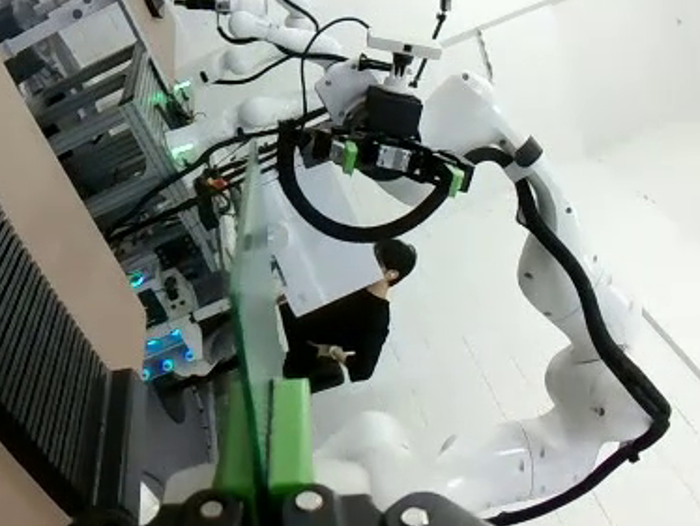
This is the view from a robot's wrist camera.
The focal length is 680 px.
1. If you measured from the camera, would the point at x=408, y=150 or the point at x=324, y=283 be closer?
the point at x=408, y=150
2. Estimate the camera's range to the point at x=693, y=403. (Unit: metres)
3.15 meters
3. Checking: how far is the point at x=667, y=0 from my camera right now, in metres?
4.41 meters
